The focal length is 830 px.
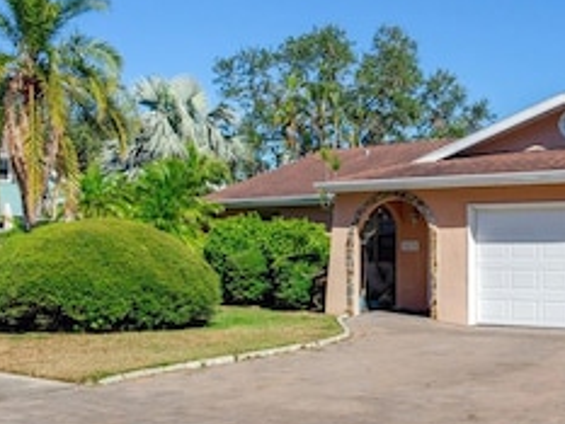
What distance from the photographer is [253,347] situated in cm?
1229

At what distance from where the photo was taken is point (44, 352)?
1271 cm

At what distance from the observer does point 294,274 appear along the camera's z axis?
61.6 ft

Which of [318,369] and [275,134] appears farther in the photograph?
[275,134]

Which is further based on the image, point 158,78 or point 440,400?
point 158,78

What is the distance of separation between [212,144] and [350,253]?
53.9 ft

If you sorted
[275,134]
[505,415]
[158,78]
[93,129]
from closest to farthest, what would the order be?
[505,415], [93,129], [158,78], [275,134]

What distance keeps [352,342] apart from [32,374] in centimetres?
470

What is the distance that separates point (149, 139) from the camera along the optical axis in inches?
1247

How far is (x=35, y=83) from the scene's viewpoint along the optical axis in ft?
62.7

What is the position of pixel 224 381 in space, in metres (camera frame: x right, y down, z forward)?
(-0.62, 1.96, 10.04)

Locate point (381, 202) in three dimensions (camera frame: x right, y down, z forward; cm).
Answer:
(206, -20, 1708)

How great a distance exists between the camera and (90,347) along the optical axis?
42.7ft

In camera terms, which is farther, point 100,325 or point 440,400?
point 100,325

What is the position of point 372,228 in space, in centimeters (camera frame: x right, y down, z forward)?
(200, 38, 1835)

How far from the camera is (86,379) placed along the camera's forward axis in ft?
33.7

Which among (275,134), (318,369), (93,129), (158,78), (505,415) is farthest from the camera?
(275,134)

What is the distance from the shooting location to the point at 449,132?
42.1m

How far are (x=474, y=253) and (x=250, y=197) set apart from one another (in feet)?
28.7

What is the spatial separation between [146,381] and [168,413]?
193cm

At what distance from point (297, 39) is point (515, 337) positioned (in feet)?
105

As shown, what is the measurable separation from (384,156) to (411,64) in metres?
19.1

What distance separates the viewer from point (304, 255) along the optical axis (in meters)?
18.9
